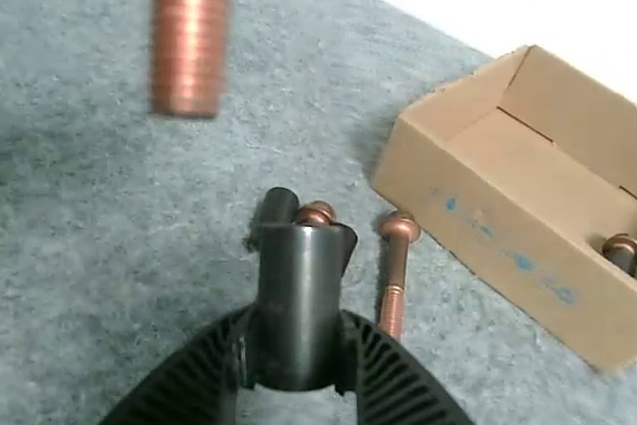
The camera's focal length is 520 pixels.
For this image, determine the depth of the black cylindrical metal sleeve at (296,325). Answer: 11.6 centimeters
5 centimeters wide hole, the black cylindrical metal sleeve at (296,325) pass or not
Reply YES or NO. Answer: YES
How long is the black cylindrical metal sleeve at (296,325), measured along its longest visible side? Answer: 3.6 centimeters
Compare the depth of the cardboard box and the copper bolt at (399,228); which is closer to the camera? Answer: the copper bolt
